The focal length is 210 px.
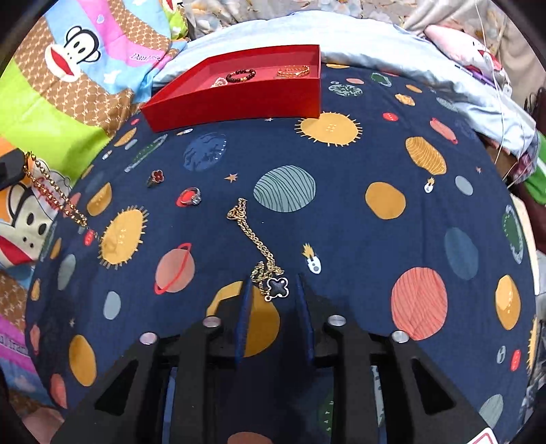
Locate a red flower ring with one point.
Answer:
[156, 178]

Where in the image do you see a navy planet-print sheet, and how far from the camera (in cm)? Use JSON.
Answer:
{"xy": [341, 212], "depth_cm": 14.7}

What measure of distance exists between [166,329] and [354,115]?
0.28 m

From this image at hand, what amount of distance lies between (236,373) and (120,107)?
21.53 inches

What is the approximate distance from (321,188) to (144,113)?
26.4 centimetres

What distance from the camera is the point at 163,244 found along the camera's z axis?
15.5 cm

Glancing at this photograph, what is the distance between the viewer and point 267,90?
0.19 m

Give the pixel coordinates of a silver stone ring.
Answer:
[194,198]

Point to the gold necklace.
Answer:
[254,235]

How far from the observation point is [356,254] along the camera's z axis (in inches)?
5.11

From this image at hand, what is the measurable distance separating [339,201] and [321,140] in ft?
0.25

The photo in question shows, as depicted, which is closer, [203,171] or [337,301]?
[337,301]

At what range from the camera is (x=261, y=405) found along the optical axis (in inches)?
3.56

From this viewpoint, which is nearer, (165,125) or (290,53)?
(165,125)

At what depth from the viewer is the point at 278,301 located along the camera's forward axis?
0.401ft

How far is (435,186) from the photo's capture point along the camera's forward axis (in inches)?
5.78

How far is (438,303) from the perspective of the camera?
0.335ft

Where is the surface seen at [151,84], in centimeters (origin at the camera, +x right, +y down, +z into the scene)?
(-31.2, -37.0, 37.6)

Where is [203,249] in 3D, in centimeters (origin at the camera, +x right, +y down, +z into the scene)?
(-5.2, 1.4, 14.8)

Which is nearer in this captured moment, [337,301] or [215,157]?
[337,301]

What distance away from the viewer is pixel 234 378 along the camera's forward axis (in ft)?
0.33
